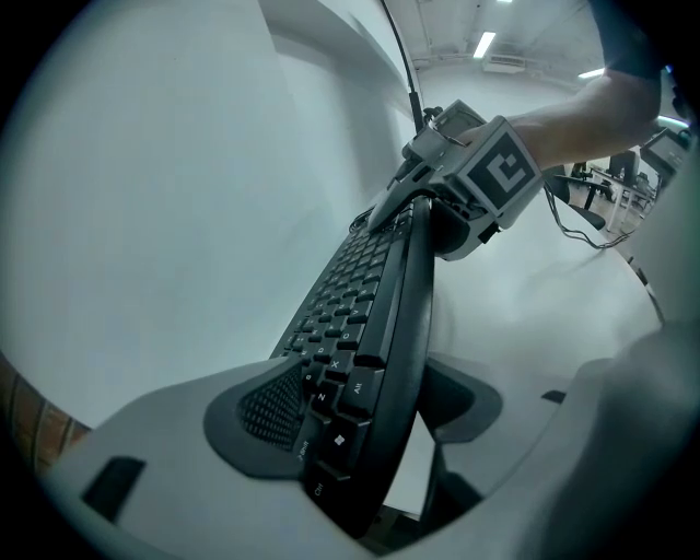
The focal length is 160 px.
(1) In this photo, does point (422, 201) lie less than 300 mm from the point the shot was taken from? Answer in JSON.
Solution: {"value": true}
(2) Looking at this photo, would you say point (394, 266) is nearer to the camera than point (317, 385)? Answer in JSON.
Solution: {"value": false}
(3) Which is more close to camera, point (323, 356) or point (299, 275)? Answer in JSON.
Solution: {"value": "point (323, 356)"}
